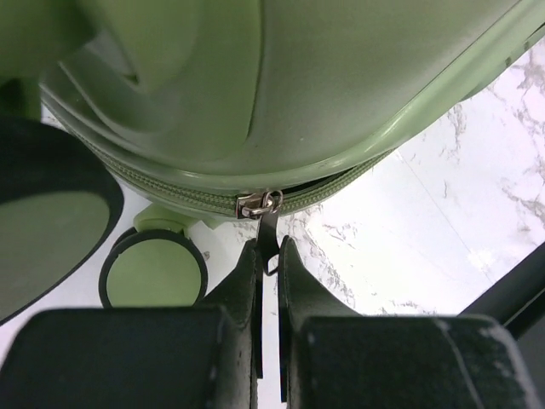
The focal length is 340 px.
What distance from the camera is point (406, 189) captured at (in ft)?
0.836

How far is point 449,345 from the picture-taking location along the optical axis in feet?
0.105

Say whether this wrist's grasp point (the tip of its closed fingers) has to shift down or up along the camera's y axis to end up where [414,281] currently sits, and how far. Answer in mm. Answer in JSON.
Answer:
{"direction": "down", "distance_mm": 37}

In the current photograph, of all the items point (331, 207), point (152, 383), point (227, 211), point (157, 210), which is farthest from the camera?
point (331, 207)

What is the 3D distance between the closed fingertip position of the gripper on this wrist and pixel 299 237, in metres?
0.090

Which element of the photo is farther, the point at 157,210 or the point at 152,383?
the point at 157,210

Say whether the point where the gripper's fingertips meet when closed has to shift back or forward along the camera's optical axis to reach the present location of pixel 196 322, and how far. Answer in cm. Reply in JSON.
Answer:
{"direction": "back", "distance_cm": 11.5}

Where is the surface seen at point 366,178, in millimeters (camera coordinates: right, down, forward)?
(67, -21, 252)

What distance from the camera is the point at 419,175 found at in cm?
25.8

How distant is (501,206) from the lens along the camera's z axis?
264 millimetres

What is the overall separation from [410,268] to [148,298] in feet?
0.593

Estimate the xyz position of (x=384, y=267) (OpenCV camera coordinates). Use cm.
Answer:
(7.8, 4.5, 24.3)

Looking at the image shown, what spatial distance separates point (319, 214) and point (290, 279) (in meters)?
0.150

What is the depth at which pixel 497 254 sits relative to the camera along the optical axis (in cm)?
25.7

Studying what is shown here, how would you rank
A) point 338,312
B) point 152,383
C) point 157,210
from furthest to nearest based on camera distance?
point 157,210, point 338,312, point 152,383

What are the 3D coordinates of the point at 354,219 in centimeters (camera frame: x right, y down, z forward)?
(5.7, 1.0, 24.6)

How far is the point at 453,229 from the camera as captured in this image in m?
0.255

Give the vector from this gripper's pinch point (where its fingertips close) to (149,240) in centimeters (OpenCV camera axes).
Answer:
(-7.1, 0.1, 4.0)

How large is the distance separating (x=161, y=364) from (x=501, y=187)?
30.5 centimetres

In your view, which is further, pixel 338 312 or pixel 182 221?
pixel 182 221

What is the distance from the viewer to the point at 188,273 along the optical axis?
192mm

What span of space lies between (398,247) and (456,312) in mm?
64

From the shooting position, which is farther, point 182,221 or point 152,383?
point 182,221

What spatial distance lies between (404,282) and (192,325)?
0.237 metres

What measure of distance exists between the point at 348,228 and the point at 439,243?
0.072 metres

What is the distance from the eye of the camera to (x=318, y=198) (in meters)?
0.133

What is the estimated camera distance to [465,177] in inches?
10.37
